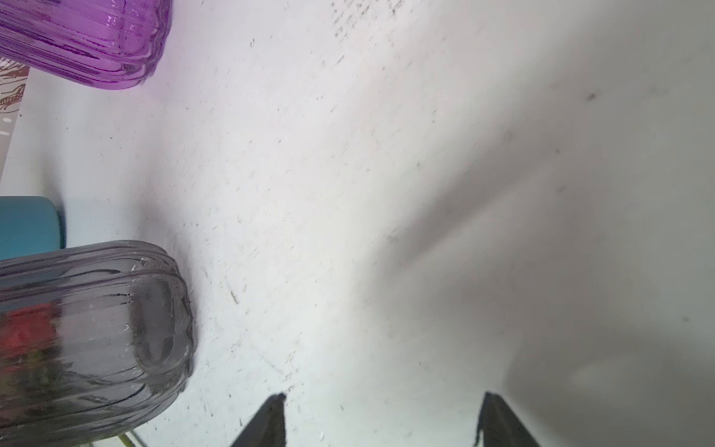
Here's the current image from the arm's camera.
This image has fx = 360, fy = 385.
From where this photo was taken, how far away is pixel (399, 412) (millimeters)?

127 millimeters

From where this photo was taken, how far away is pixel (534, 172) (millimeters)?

96 millimeters

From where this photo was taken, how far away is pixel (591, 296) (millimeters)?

87 millimeters

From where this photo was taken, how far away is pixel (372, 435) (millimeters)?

134 millimeters

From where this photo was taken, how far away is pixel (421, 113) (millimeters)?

119 millimeters

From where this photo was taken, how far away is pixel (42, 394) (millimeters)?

188 millimeters

